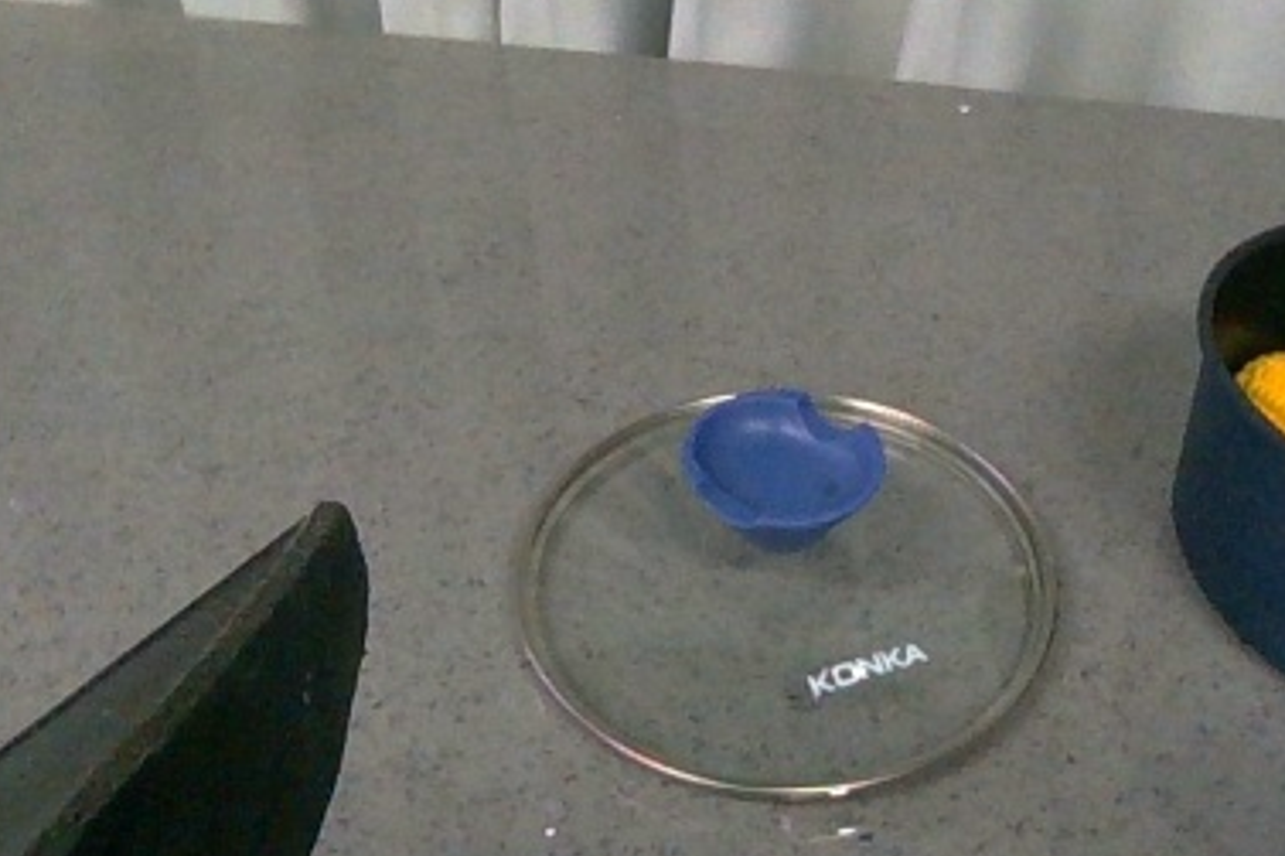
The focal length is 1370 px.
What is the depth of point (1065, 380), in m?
0.53
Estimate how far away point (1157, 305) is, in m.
0.57
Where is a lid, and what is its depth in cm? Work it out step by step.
Location: (792, 595)
Endpoints: (516, 596), (1058, 596)
Span in pixels = 1058 - 516 = 542 px
True span ≈ 16.8 cm
Distance = focal length * true span / span in pixels = 1370 * 16.8 / 542 = 42.5 cm
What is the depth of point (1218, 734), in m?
0.38
